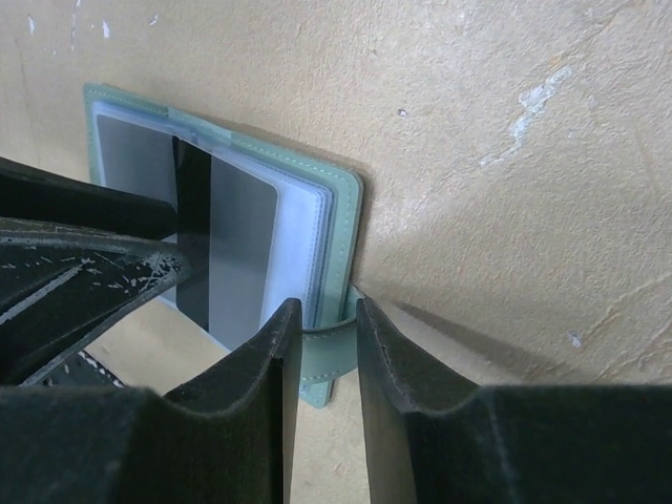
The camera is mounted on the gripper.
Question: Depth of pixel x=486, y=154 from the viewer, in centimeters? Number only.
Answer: 12.2

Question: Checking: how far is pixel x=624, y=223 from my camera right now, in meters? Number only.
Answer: 0.108

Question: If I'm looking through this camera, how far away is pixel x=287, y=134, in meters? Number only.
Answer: 0.160

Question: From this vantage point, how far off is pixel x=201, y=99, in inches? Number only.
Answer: 7.1

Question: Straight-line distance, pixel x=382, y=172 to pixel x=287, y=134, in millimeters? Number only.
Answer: 40

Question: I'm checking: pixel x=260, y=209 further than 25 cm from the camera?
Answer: no

